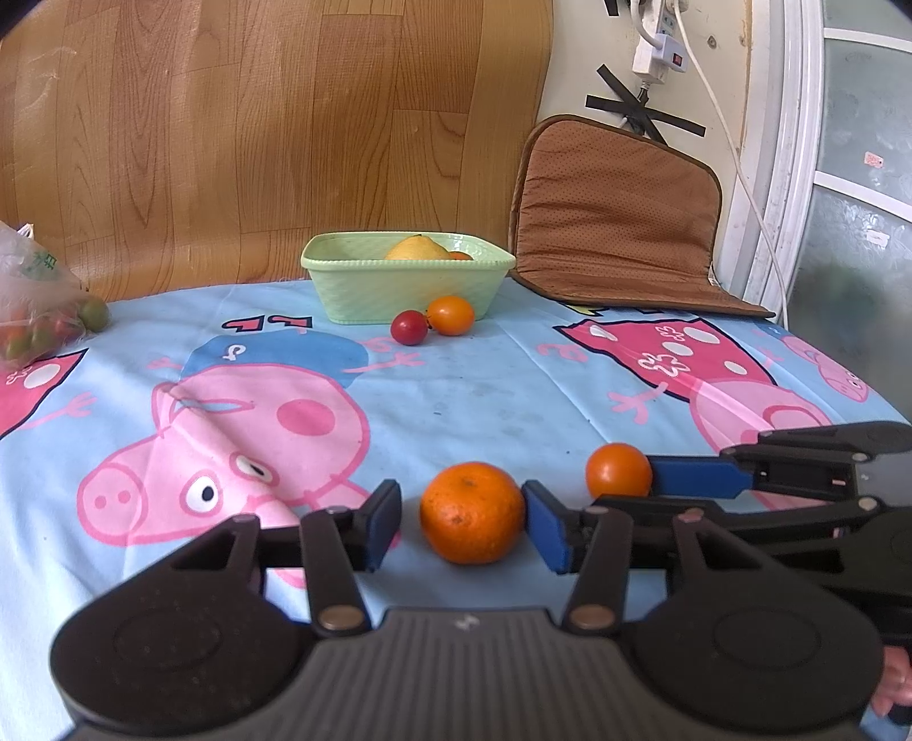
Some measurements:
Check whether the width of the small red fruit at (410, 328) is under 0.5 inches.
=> Nope
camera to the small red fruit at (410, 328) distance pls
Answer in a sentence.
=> Its depth is about 11.1 inches.
